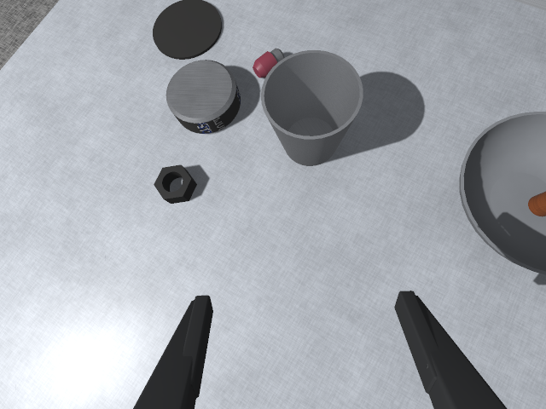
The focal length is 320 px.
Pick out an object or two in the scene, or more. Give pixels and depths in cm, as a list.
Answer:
- can (204, 96): 37.2 cm
- plug (267, 62): 38.9 cm
- coaster (187, 29): 43.8 cm
- cup (311, 103): 36.2 cm
- nut (168, 179): 37.8 cm
- bowl (508, 187): 34.0 cm

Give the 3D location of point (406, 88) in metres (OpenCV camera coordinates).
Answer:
(0.161, -0.140, 0.386)

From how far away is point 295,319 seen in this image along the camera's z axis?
333 millimetres

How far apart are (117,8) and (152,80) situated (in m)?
0.141

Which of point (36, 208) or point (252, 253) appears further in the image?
point (36, 208)

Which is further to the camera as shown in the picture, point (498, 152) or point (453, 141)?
point (453, 141)

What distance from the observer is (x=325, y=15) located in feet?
1.394

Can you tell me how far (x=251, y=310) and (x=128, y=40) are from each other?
0.401 meters

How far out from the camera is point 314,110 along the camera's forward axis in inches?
14.66

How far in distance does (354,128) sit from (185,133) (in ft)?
0.679

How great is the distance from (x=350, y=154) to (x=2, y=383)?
45.8cm

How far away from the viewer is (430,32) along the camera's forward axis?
40.2cm

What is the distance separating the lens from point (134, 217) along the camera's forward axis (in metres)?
0.380

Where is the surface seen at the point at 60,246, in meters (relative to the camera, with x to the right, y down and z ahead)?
(-0.252, 0.050, 0.381)

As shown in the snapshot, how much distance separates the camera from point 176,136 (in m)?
0.402

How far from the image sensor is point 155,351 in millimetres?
339

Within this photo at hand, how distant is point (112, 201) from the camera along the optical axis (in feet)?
1.275

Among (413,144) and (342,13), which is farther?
(342,13)
